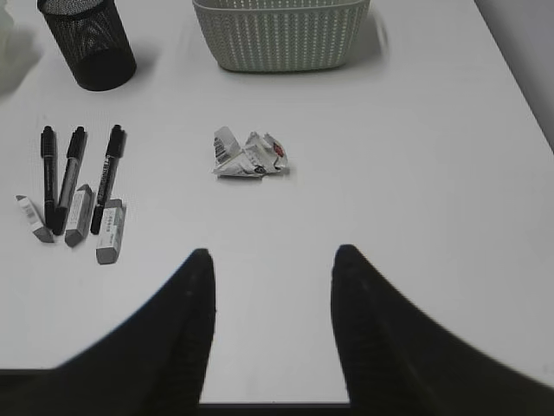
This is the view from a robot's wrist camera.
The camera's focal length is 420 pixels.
How far off is the surface at x=388, y=321 from the surface at x=454, y=94?
A: 443 mm
B: 227 mm
C: 1686 mm
D: 865 mm
A
For this photo, is the surface at x=417, y=79 or the surface at x=93, y=226 closer to the camera?
A: the surface at x=417, y=79
B: the surface at x=93, y=226
B
The surface at x=388, y=321 vs the surface at x=443, y=98: is the first one nearer the camera?
A: Yes
B: No
A
Give me the range from the camera to the surface at x=454, y=94.
A: 311 mm
B: 207 mm
C: 468 mm
D: 705 mm
C
